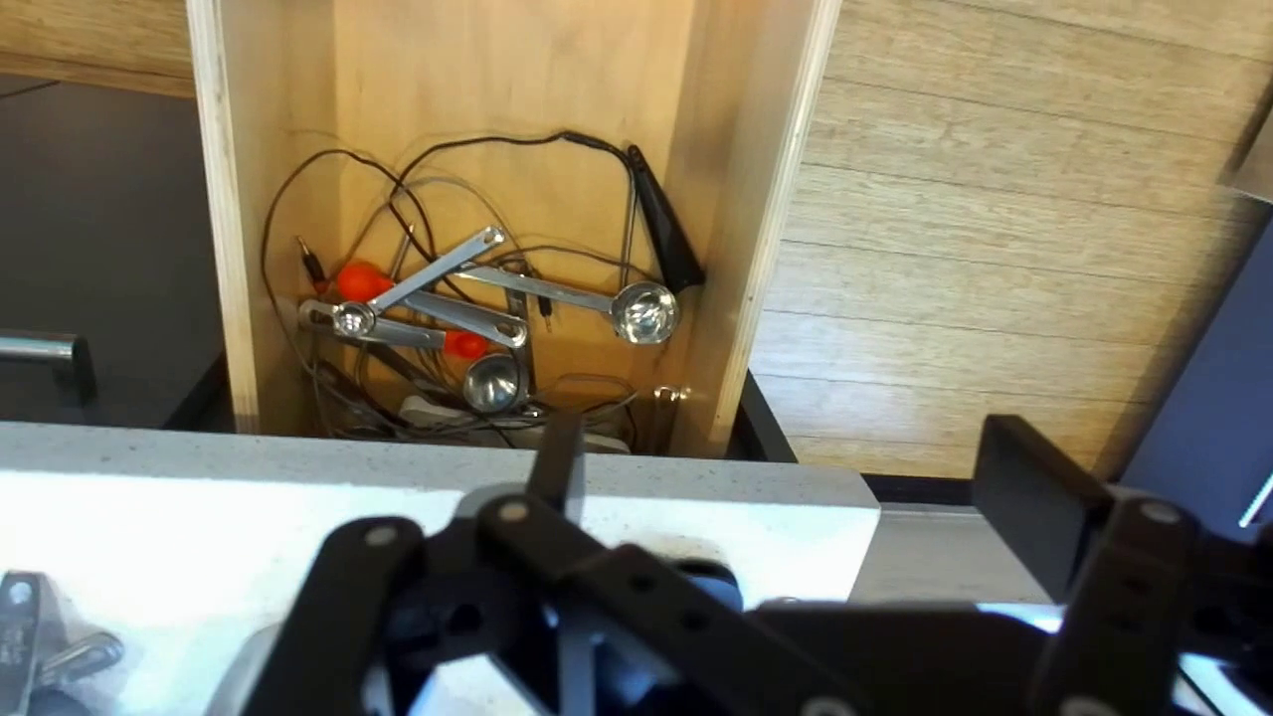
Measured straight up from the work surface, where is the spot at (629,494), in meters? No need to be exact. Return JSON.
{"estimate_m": 0.00}
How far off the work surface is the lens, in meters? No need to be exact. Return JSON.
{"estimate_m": 0.28}
